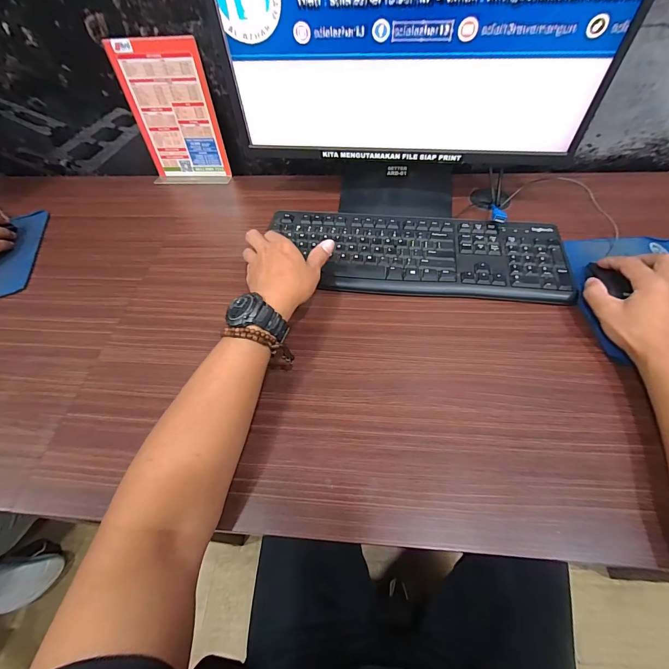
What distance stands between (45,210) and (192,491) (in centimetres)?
65.9

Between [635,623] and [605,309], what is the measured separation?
969mm

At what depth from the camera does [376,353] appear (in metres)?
0.41

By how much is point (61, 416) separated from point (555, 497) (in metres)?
0.53

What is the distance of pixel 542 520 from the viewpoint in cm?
30.1

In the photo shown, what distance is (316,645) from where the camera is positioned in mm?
444

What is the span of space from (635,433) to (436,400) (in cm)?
20.0

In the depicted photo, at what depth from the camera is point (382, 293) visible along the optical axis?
45.3 cm

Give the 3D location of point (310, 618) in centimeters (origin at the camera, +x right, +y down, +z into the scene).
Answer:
(-3.2, 39.2, 46.3)

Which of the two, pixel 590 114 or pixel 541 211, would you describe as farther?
pixel 541 211

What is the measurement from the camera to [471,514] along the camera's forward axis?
306mm

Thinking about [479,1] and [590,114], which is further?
[590,114]

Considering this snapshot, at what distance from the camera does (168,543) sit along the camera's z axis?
25.4cm

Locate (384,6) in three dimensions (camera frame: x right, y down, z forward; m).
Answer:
(0.059, -0.382, 0.376)

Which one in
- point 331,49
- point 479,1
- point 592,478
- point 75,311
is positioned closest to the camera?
point 592,478

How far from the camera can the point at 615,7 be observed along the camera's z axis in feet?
1.14

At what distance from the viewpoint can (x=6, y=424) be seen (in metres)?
0.38

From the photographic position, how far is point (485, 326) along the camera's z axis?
1.360 ft

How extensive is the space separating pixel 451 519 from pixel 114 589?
0.27m

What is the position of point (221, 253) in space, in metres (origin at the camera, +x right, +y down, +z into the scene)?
(-0.184, -0.135, 0.545)

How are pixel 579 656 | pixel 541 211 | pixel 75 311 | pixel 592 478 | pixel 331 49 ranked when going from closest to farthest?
pixel 592 478 → pixel 331 49 → pixel 75 311 → pixel 541 211 → pixel 579 656

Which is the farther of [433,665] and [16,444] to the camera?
[433,665]

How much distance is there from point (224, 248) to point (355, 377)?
326 mm
